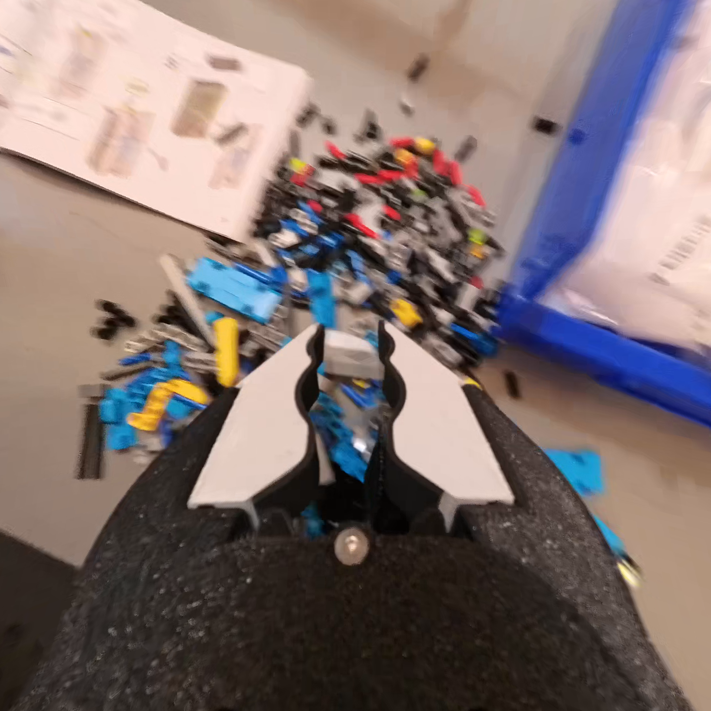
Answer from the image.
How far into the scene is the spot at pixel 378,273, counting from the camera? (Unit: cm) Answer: Maybe 18.5 centimeters.
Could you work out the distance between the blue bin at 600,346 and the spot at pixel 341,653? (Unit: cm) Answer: Close to 15.8 centimeters.
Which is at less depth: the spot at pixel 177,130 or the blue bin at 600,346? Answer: Going with the blue bin at 600,346.
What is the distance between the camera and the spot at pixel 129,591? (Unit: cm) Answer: Its depth is about 4.9 centimeters.
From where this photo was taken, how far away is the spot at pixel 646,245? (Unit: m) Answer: Looks like 0.130 meters.
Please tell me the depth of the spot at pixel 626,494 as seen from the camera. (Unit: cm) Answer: Depth: 18.0 centimeters.
